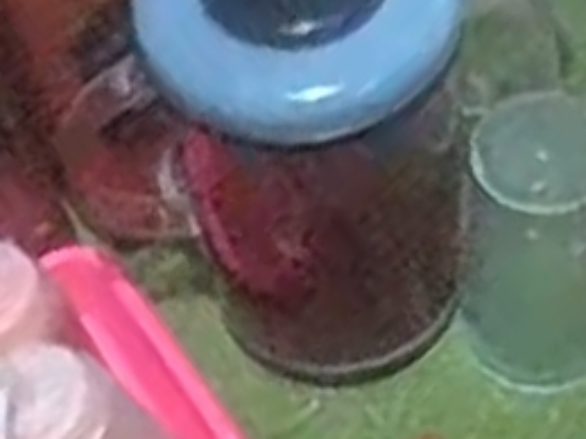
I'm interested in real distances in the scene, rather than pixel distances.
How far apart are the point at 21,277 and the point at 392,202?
0.178 meters

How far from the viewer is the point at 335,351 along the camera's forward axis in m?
0.713

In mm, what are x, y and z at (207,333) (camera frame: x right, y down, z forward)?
(-40, 53, 727)

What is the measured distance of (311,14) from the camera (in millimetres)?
548

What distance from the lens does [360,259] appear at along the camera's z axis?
0.694 m

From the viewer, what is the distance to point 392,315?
703 millimetres

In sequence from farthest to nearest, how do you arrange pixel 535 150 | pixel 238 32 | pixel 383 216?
1. pixel 383 216
2. pixel 535 150
3. pixel 238 32

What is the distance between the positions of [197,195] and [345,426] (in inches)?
4.90

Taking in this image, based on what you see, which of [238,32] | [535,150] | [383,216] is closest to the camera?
[238,32]

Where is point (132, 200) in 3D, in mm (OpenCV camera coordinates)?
(-70, -9, 679)

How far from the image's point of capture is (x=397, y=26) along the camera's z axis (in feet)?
1.817

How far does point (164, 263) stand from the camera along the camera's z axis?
741 mm

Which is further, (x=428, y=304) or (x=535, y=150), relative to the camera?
(x=428, y=304)

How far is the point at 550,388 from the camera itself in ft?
2.281

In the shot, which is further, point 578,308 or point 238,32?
point 578,308

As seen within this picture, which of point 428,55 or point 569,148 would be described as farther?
point 569,148

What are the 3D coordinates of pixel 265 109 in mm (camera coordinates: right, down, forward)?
(-10, -39, 549)

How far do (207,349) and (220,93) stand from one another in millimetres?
206

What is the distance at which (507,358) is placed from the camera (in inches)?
27.75

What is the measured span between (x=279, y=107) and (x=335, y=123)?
0.022 meters

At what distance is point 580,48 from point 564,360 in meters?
0.179

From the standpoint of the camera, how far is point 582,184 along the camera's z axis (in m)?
0.616

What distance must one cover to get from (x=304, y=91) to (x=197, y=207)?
12.6 centimetres
